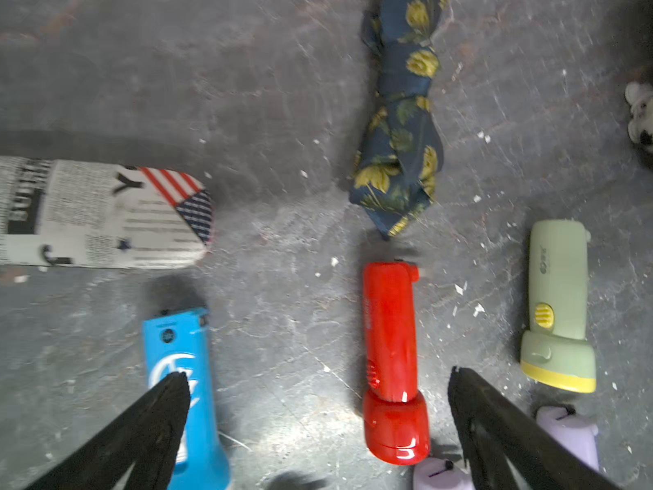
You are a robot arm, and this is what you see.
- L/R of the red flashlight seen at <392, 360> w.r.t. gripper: right
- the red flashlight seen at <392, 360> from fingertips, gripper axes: 1.9 inches to the right, 2.6 inches down and 2.6 inches forward
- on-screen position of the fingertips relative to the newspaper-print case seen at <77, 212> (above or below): below
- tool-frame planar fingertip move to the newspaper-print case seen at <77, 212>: 5.4 inches to the left and 1.1 inches up
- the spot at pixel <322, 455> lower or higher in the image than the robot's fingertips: lower
